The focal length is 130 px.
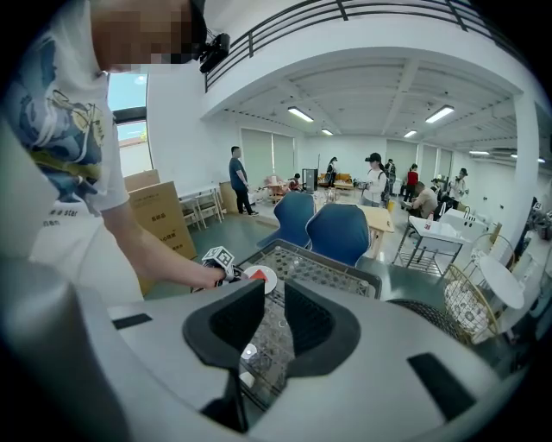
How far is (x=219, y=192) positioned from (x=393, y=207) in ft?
16.764

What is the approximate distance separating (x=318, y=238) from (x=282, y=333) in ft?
2.278

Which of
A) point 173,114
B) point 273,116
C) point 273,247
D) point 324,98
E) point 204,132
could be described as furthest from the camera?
point 273,116

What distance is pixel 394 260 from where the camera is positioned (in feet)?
4.686

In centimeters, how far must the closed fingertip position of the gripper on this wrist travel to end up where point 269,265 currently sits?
54.1

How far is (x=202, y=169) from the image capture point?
8.725 ft

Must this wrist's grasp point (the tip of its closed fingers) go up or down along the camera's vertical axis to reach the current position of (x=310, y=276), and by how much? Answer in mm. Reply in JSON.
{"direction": "down", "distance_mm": 206}

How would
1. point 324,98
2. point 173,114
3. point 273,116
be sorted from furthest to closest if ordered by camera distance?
point 273,116, point 324,98, point 173,114

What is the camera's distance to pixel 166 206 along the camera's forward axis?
1201mm

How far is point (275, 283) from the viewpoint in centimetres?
49.1

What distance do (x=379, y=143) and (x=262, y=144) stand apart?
449.1 cm

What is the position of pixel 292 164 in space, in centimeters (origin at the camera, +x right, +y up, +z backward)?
(67.7, 232.8, -553.9)

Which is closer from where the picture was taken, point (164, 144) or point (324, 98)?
point (164, 144)

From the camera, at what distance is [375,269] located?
3.659 ft

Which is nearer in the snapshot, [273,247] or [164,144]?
[273,247]

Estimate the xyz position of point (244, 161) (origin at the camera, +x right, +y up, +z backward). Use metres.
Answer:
(-0.967, 1.618, -3.610)

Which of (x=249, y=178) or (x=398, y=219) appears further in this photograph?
(x=249, y=178)

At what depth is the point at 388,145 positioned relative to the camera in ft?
12.312

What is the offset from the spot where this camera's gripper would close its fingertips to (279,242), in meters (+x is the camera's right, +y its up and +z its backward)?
(0.021, -0.099, -0.673)

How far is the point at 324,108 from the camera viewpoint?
105.23 inches

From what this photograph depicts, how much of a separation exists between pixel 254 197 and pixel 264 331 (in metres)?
3.830

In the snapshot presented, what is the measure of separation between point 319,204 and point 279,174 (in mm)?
3500

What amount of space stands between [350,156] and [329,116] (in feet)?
7.218

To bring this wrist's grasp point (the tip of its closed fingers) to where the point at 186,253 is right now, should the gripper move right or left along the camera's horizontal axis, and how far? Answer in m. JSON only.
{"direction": "left", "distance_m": 1.175}

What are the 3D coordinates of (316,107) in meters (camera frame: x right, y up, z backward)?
(0.976, 2.713, -2.609)

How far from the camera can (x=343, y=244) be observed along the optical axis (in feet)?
2.617

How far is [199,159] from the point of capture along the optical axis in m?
2.550
